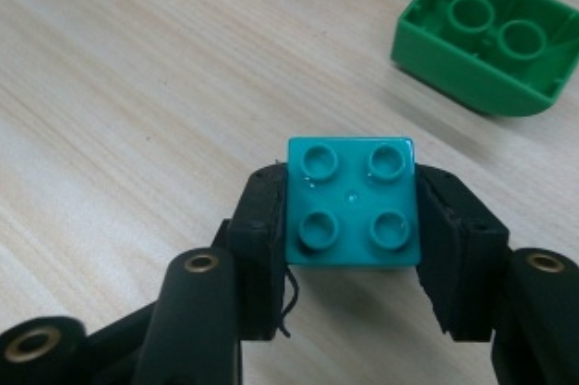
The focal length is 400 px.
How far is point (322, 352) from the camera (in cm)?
11.1
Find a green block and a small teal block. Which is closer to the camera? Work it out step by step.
Green block: at (491, 43), depth ≈ 11.9 cm
Small teal block: at (352, 228), depth ≈ 9.2 cm
Compare the depths: 9.2 < 11.9
Closer: small teal block
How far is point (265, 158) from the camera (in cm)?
13.0
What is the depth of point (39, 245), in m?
0.124
